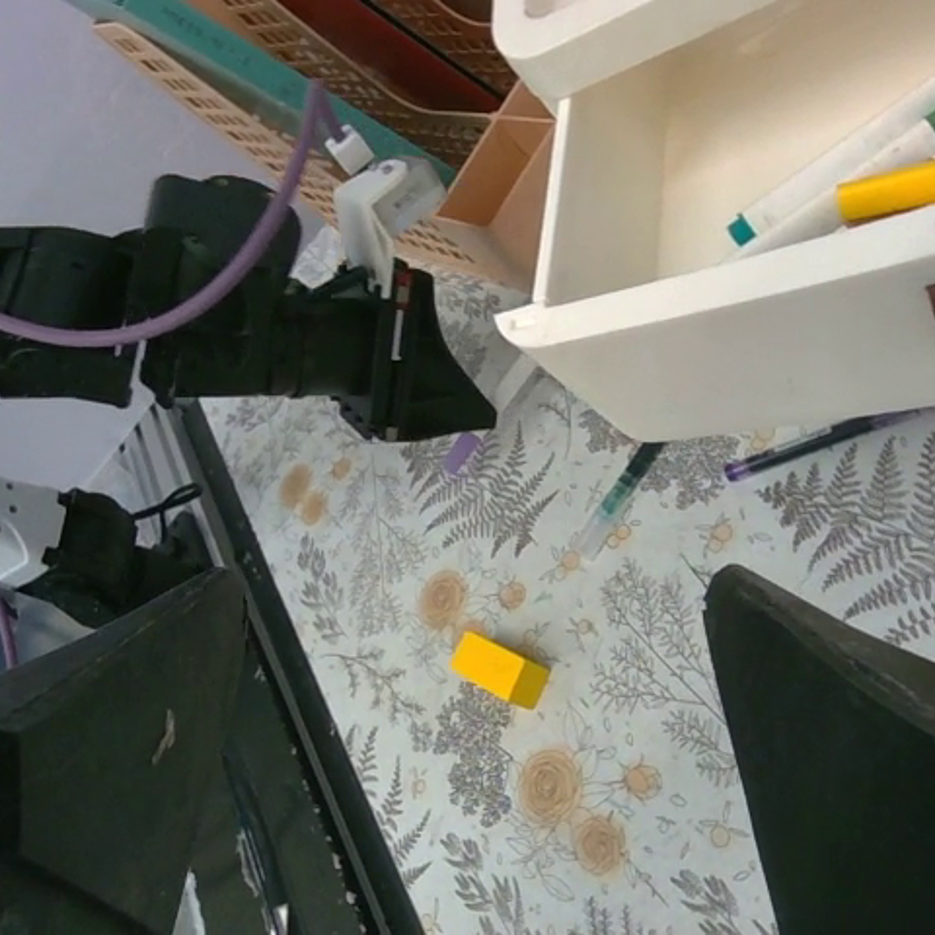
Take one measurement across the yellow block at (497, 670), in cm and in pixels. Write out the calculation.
Real size ≈ 5.6 cm
Edges: (455, 649), (542, 692)
Size in pixels = sqrt((542 - 455)^2 + (692 - 649)^2) = 97 px
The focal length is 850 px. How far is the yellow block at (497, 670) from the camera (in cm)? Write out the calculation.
Depth = focal length * real size / size in pixels = 850 * 5.6 / 97 = 49.1 cm
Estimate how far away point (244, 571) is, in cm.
70.3
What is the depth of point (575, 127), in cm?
29.2
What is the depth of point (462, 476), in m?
0.587
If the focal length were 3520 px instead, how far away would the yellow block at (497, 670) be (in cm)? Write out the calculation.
Depth = focal length * real size / size in pixels = 3520 * 5.6 / 97 = 203.2 cm
